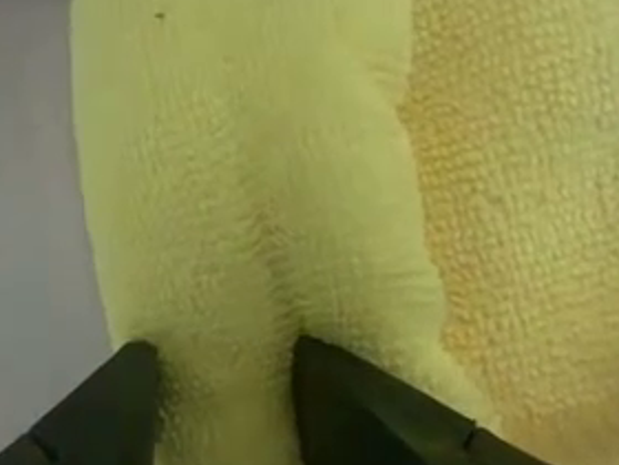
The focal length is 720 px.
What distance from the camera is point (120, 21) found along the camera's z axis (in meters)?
0.10

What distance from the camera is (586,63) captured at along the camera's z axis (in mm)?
111

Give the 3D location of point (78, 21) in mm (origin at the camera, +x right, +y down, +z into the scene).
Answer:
(-35, -32, 105)

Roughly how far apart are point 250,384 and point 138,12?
5.6cm

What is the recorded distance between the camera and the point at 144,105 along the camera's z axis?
10.1 cm

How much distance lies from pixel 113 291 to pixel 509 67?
2.58 inches

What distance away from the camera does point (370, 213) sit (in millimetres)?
103

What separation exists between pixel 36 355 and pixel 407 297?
61 millimetres

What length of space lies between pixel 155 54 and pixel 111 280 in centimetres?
3.3

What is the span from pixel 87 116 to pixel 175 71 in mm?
15

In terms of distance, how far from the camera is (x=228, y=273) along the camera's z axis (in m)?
0.10

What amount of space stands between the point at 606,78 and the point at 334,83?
0.04 metres

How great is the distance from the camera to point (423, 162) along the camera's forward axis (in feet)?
0.37

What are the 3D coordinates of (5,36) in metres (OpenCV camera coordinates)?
(-0.053, -0.035, 0.119)

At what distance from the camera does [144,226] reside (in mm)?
100

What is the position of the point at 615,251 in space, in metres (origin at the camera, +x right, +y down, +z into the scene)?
(0.041, 0.003, 0.111)

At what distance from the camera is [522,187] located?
111mm

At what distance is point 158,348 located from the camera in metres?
0.10
